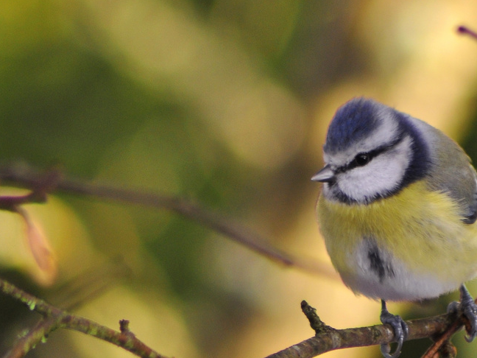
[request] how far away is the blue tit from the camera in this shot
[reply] 32.0 cm.
